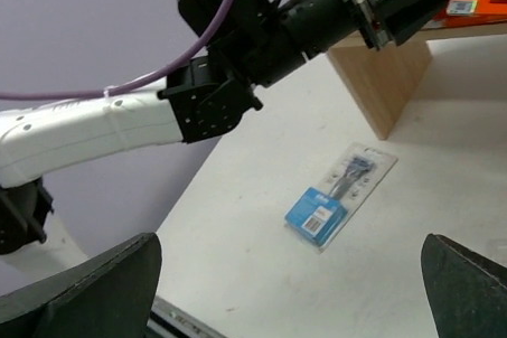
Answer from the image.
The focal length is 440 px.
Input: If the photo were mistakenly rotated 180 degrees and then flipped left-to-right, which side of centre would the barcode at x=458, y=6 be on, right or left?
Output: Right.
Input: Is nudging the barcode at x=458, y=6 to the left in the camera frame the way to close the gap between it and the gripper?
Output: Yes.
